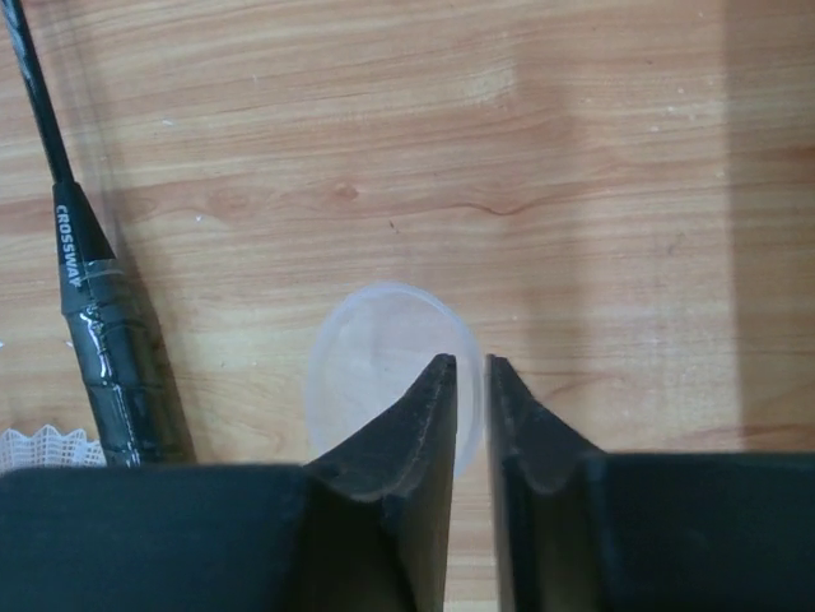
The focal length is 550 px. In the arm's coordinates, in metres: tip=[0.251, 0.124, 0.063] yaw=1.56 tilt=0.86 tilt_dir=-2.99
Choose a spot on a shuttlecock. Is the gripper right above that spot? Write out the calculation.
Shuttlecock: pixel (51, 446)
Going straight down, the gripper lands at: (486, 348)
Gap right in the image ~ -0.193 m
Gap up in the image ~ -0.046 m
Image right, in the arm's axes = (cos(yaw), sin(yaw)) = (cos(1.56), sin(1.56)) = (0.011, 1.000)
Image up, in the arm's axes = (-sin(yaw), cos(yaw)) = (-1.000, 0.011)
Move = gap right * image right + gap up * image up = -0.193 * (0.011, 1.000) + (-0.046) * (-1.000, 0.011) = (0.044, -0.194) m
Target = tip + move = (0.251, 0.124) + (0.044, -0.194) = (0.295, -0.070) m
Length of the move = sqrt(0.044**2 + (-0.194)**2) = 0.199 m
Lined up (within 0.02 m)? 0.199 >= 0.02, so no
